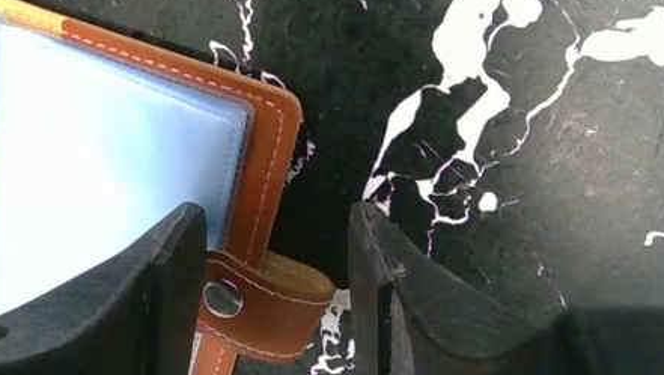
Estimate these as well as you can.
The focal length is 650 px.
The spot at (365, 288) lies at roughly 11.1 centimetres from the camera.
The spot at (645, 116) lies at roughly 13.2 centimetres from the camera.
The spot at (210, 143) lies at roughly 14.5 centimetres from the camera.
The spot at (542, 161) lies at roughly 14.0 centimetres from the camera.
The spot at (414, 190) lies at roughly 14.8 centimetres from the camera.
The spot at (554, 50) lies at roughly 12.9 centimetres from the camera.
